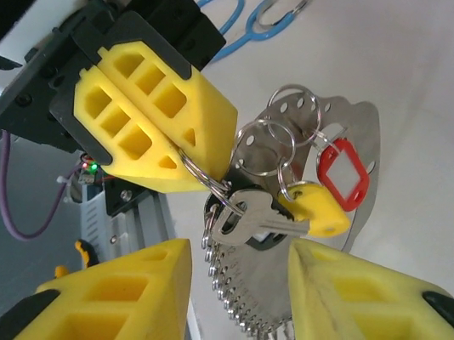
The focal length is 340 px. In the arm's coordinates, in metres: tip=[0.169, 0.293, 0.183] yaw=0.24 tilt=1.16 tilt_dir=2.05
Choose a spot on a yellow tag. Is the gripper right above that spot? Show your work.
Yellow tag: at (314, 204)
Going straight down, the gripper lands at: (367, 325)
Offset right in the picture ≈ 0.008 m, ignoring height (the point only appears left of the landing spot because of the viewpoint)
Offset up in the picture ≈ 0.036 m
Picture right, in the arm's axes = (cos(yaw), sin(yaw)) = (cos(0.24), sin(0.24)) = (0.971, 0.238)
Picture up, in the arm's axes = (-sin(yaw), cos(yaw)) = (-0.238, 0.971)
Move = offset right * picture right + offset up * picture up = 0.008 * (0.971, 0.238) + 0.036 * (-0.238, 0.971) = (-0.001, 0.037) m
New position = tip + move = (0.169, 0.293) + (-0.001, 0.037) = (0.168, 0.330) m
Length of the move = sqrt((-0.001)^2 + 0.037^2) = 0.037 m
Lined up (within 0.02 m)? 0.037 >= 0.02, so no
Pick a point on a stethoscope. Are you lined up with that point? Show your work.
Stethoscope: at (272, 29)
Going straight down, the gripper lands at: (367, 325)
Offset right in the picture ≈ -0.043 m
Offset up in the picture ≈ 0.326 m
Picture right, in the arm's axes = (cos(yaw), sin(yaw)) = (cos(0.24), sin(0.24)) = (0.971, 0.238)
Picture up, in the arm's axes = (-sin(yaw), cos(yaw)) = (-0.238, 0.971)
Move = offset right * picture right + offset up * picture up = -0.043 * (0.971, 0.238) + 0.326 * (-0.238, 0.971) = (-0.119, 0.306) m
New position = tip + move = (0.169, 0.293) + (-0.119, 0.306) = (0.050, 0.599) m
Length of the move = sqrt((-0.119)^2 + 0.306^2) = 0.328 m
Lined up (within 0.02 m)? 0.328 >= 0.02, so no
